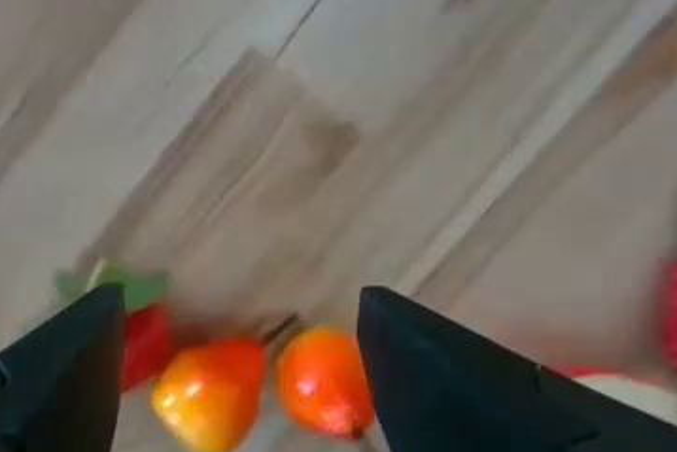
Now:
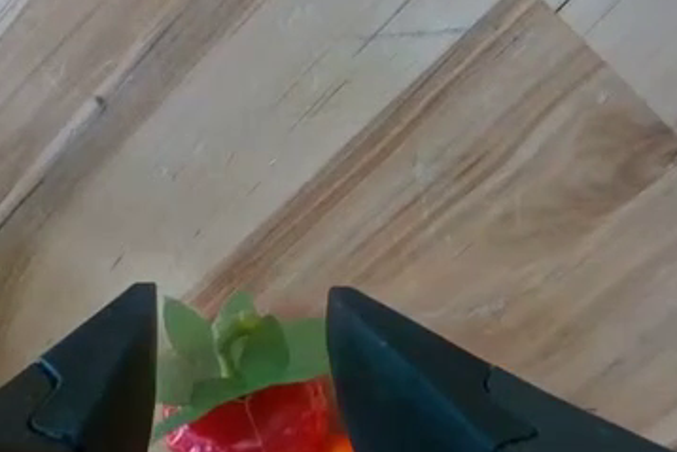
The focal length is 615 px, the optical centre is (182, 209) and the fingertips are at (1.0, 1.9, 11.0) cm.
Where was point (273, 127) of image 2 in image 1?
[112, 149]
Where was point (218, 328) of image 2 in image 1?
[92, 283]
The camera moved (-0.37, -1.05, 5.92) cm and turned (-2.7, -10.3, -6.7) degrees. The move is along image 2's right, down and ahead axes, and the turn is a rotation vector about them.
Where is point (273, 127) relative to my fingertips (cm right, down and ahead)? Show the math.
In image 1: (112, 149)
Lens distortion: small
Without the rotation = (112, 149) rotated by (2.7, 10.3, 6.7) degrees = (232, 118)
Disparity in x = 232 − 273 = -41 px
Pixels from centre = 232 − 182 = 50 px
Depth = (focal length × move right − pixels from centre × move ahead) ÷ disparity = (615 × (-0.37) − 50 × 5.92) ÷ (-41) = (-227.55 − 296) ÷ (-41) = -523.55 ÷ (-41) = 12.8 cm
Right of the camera = (x − centre x) × depth ÷ focal length = (273 − 182) × 12.8 ÷ 615 = 1.9 cm
Down from the camera = (y − centre y) × depth ÷ focal length = (127 − 209) × 12.8 ÷ 615 = -1.7 cm
From the fingertips = (right, down, depth) − fingertips = (1.9, -1.7, 12.8) − (1.0, 1.9, 11.0) = (0.9, -3.6, 1.8) cm
Between the fingers? no
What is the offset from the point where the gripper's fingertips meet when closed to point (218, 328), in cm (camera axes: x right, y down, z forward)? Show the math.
In image 1: (92, 283)
Lens distortion: small
Without the rotation = (92, 283) rotated by (2.7, 10.3, 6.7) degrees = (197, 249)
Disparity in y = 249 − 328 = -79 px
Pixels from centre = 249 − 209 = 40 px
Depth = (focal length × move down − pixels from centre × move ahead) ÷ disparity = (615 × (-1.05) − 40 × 5.92) ÷ (-79) = (-645.75 − 236.8) ÷ (-79) = -882.55 ÷ (-79) = 11.2 cm
Right of the camera = (x − centre x) × depth ÷ focal length = (218 − 182) × 11.2 ÷ 615 = 0.7 cm
Down from the camera = (y − centre y) × depth ÷ focal length = (328 − 209) × 11.2 ÷ 615 = 2.2 cm
From the fingertips = (right, down, depth) − fingertips = (0.7, 2.2, 11.2) − (1.0, 1.9, 11.0) = (-0.3, 0.3, 0.2) cm
Between the fingers? yes
